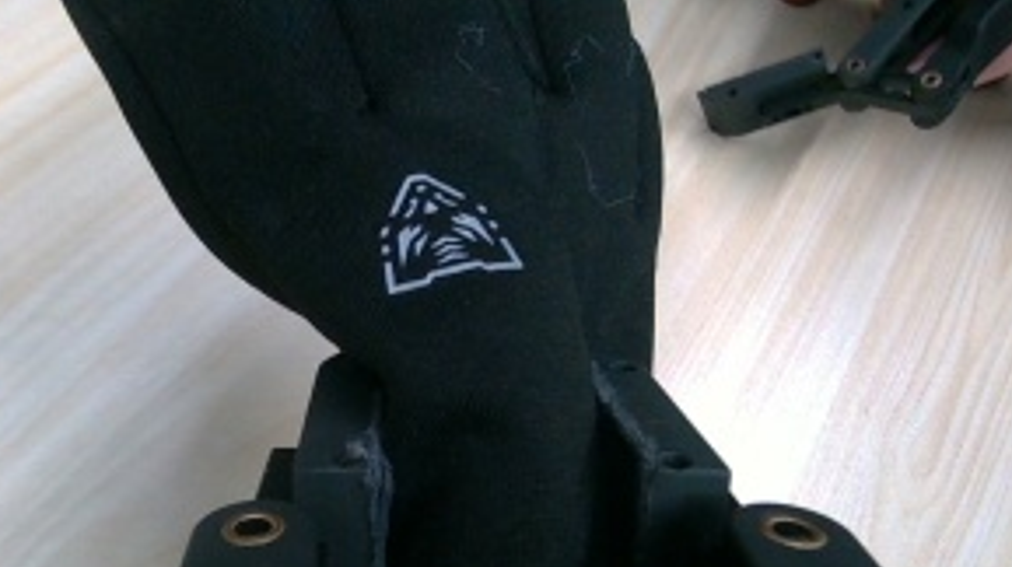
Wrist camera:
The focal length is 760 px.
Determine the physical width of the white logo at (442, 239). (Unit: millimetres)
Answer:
12 millimetres
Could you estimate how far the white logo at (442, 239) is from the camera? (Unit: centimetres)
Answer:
8.9 centimetres
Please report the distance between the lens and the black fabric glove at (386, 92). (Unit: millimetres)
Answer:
93 millimetres
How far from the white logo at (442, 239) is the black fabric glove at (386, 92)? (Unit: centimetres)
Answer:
2.0 centimetres
